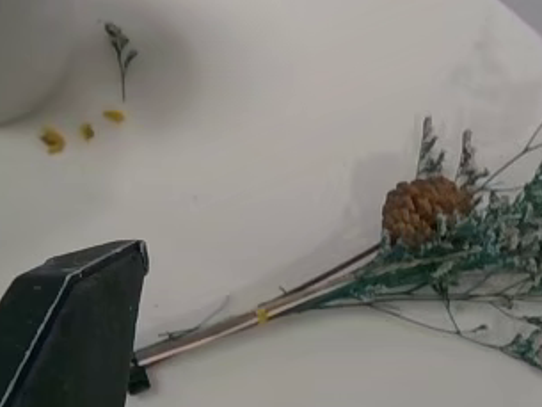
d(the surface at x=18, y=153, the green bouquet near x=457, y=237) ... 6.8 inches
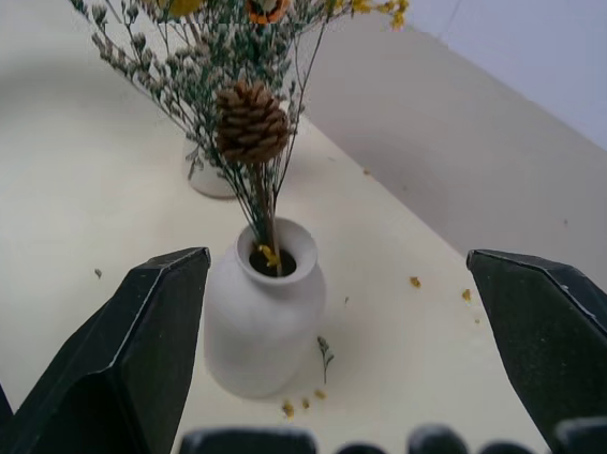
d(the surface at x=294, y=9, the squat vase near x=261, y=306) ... 6.0 inches
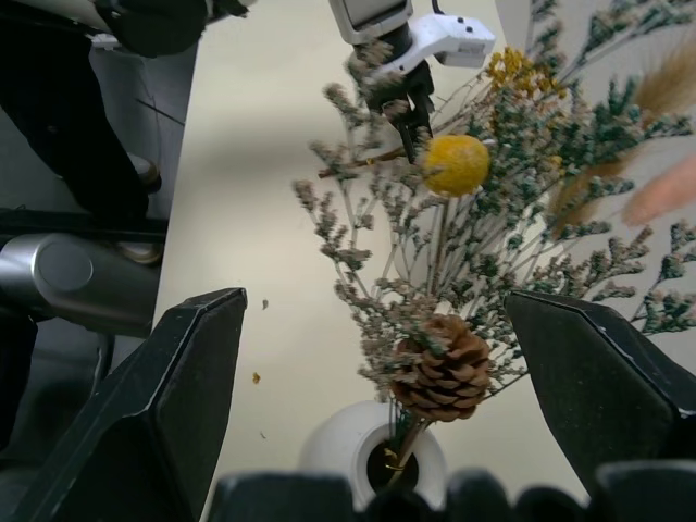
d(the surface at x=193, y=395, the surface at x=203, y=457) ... 0.5 inches
